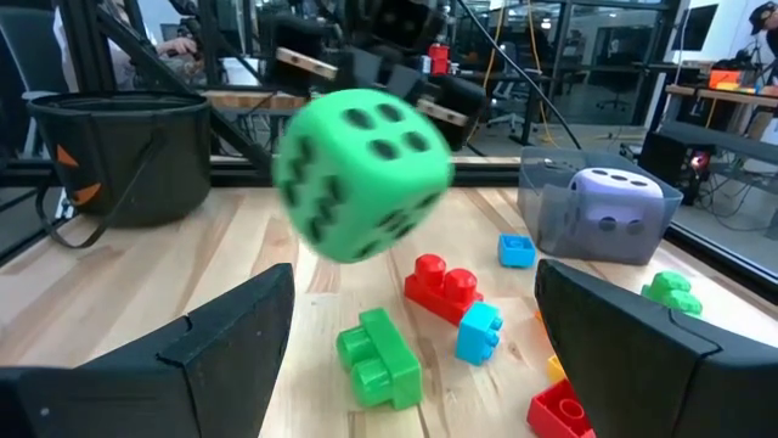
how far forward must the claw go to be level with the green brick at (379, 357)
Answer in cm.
About 10.8 cm
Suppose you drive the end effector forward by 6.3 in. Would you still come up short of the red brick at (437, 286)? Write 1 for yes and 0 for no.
1
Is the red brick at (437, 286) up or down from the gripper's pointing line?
Down
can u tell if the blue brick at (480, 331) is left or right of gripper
Right
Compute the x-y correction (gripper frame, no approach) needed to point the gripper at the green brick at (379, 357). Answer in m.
Left: 0.015 m, down: 0.117 m
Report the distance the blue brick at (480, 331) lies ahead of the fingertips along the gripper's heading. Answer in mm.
About 133 mm
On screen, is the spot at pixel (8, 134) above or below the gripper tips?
Above
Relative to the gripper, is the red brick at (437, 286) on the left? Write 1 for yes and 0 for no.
0
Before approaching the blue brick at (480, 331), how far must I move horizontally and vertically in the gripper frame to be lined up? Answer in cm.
Right: 5.5 cm, down: 11.7 cm
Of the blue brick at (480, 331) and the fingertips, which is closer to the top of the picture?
The fingertips
